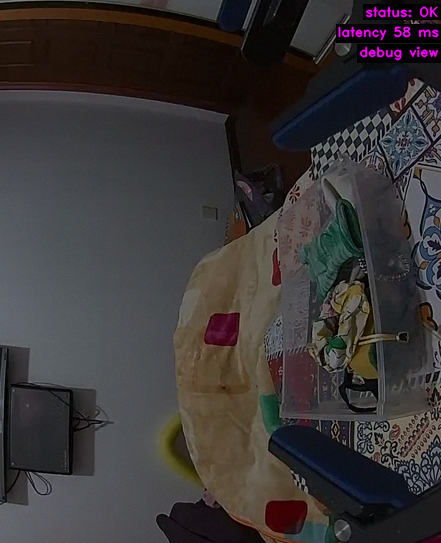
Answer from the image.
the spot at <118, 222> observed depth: 5.8 ft
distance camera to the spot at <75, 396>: 4.4 ft
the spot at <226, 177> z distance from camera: 7.2 ft
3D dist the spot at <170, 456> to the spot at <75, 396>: 1.7 ft
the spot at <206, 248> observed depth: 6.3 ft
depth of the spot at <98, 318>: 5.0 ft
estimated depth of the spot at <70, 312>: 4.9 ft
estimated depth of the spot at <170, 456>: 4.5 ft
